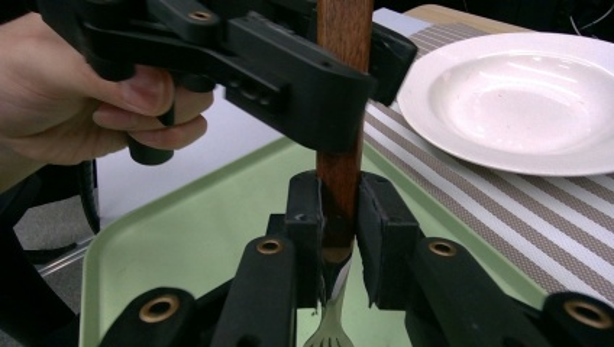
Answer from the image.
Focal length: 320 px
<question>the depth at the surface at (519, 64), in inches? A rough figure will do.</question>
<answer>13in</answer>
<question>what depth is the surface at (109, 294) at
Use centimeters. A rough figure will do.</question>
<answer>25cm</answer>
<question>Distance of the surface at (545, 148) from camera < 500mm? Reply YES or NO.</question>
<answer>YES</answer>
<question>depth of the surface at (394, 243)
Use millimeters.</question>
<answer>70mm</answer>
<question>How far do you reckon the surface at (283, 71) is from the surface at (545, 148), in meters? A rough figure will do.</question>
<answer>0.27m</answer>
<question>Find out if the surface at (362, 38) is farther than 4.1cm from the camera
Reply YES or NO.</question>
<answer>YES</answer>
